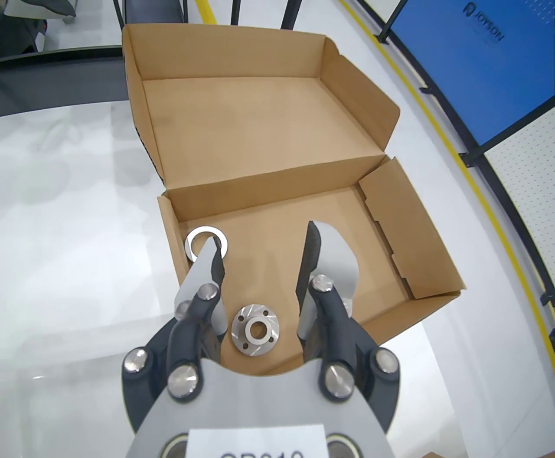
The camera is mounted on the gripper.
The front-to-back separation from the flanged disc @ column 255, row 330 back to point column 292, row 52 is 86 mm.
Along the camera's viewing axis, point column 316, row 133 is 288 mm out.
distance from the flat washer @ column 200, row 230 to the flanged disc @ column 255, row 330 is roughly 135 mm
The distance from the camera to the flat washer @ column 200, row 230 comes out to 259 mm.
